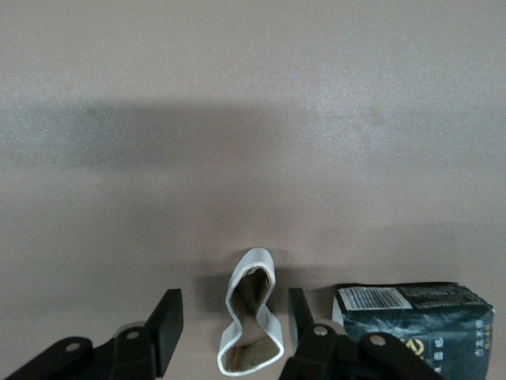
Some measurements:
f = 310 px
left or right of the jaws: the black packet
right
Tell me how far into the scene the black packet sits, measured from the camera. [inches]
5.5 inches
